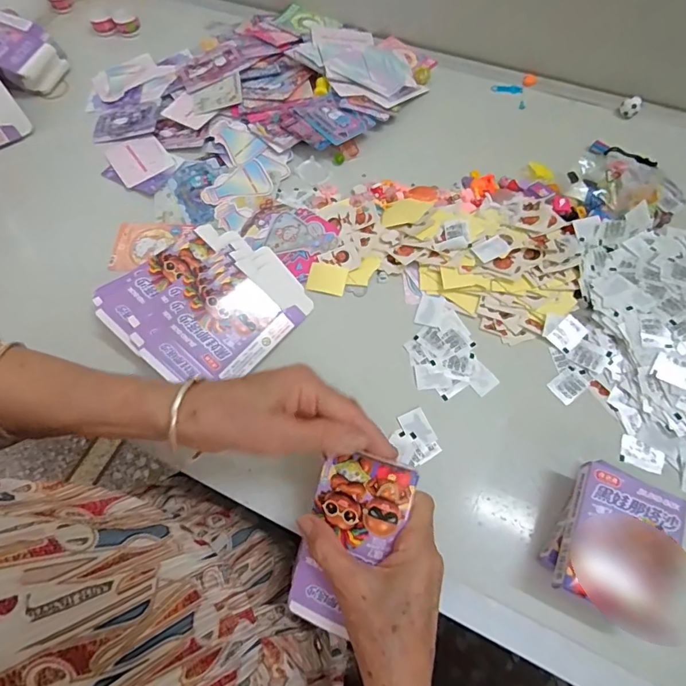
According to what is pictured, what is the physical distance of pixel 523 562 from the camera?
13.28 inches

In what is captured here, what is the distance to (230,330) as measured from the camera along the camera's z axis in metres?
0.41

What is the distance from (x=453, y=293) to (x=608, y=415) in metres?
0.17

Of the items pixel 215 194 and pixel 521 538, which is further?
pixel 215 194

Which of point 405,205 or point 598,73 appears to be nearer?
point 405,205

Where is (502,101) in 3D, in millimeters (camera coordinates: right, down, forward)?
(209, -316, 576)

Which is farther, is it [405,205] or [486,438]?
[405,205]

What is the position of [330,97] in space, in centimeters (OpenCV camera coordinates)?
(-1.6, -30.8, 55.2)

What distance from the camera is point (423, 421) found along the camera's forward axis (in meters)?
0.39

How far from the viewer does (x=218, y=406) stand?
0.26 metres

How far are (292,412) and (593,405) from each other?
0.27m

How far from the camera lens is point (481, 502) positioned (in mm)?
360

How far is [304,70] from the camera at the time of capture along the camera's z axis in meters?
0.58

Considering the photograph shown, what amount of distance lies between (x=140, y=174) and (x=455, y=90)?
0.42 meters

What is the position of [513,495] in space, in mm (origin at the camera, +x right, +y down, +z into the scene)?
(139, 124, 360)

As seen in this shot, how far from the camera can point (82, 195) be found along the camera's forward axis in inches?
23.70

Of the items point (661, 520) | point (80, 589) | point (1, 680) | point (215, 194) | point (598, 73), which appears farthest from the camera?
point (598, 73)

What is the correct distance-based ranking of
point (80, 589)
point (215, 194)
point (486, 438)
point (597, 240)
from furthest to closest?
point (215, 194), point (597, 240), point (486, 438), point (80, 589)

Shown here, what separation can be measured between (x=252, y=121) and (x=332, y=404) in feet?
1.38

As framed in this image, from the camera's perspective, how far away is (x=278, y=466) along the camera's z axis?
14.96 inches

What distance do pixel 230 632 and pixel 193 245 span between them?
326 mm

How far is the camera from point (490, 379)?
1.320 feet

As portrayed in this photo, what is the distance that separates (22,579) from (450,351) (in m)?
0.34
